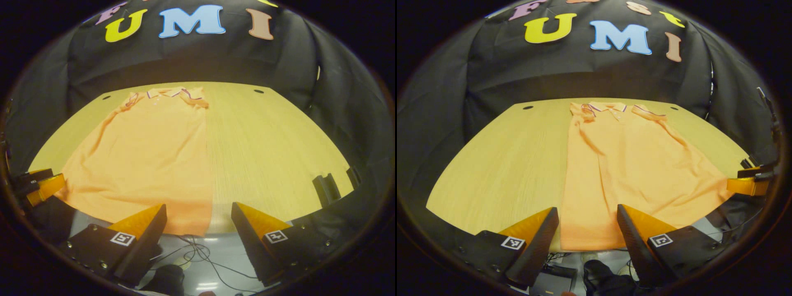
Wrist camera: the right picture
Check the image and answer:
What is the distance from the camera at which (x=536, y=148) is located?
299 mm

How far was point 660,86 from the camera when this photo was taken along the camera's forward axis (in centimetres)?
74.6

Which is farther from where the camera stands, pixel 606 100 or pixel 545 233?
pixel 606 100

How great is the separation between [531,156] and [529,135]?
0.119 m

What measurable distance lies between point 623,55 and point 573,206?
87.7 cm

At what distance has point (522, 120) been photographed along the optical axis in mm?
451

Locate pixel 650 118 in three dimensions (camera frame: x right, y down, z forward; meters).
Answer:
(0.224, -0.132, 0.483)

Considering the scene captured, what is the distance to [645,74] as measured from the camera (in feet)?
2.269

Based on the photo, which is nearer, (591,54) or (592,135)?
(592,135)

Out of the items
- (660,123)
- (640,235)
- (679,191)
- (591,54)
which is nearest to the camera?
(640,235)

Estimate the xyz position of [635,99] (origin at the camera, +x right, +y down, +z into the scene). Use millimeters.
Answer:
(275, -365, 794)

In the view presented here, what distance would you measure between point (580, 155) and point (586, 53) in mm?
732

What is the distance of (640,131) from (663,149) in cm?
11.0

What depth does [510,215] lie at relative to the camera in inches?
5.69

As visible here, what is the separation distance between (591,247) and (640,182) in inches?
5.99

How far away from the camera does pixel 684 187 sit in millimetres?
201

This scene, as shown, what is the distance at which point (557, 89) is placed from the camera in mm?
714

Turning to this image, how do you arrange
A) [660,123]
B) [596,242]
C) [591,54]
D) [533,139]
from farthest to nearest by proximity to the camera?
[591,54], [660,123], [533,139], [596,242]

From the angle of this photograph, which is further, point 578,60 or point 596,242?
point 578,60

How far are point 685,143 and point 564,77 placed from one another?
0.731 m

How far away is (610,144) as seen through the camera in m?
0.321

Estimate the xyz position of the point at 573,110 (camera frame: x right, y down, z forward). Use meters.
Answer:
(-0.088, -0.182, 0.533)

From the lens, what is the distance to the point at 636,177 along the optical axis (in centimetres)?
23.3
